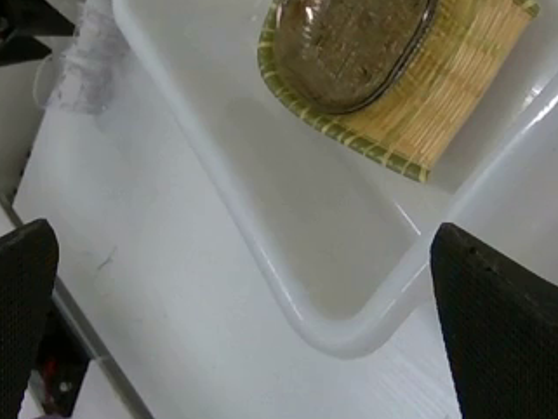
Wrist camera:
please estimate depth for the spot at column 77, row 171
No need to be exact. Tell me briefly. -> About 82 centimeters from the camera.
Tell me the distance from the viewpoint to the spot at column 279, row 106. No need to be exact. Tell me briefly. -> Its depth is about 54 centimeters.
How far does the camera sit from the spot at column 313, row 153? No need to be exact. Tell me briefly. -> Its depth is about 51 centimeters.
